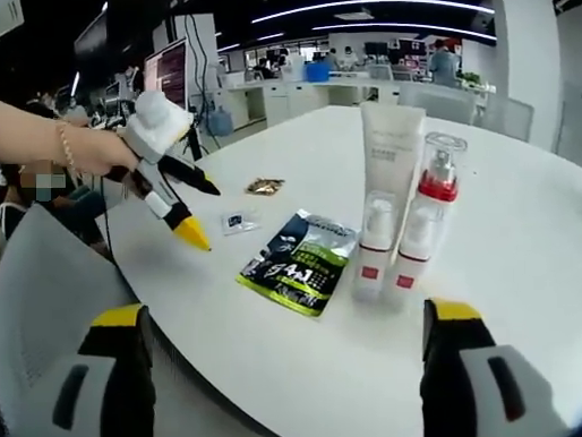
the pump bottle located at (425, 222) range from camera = 16.1 centimeters.
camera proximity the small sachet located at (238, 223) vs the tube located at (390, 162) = The tube.
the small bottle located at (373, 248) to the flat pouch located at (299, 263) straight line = 12.1 centimeters.
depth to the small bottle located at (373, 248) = 19.0 centimeters.
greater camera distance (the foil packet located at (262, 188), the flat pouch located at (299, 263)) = The foil packet.
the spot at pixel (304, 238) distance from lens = 32.9 centimeters.
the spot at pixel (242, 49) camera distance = 475.6 centimeters.
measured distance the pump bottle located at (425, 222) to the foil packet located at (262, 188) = 35.3 centimeters.
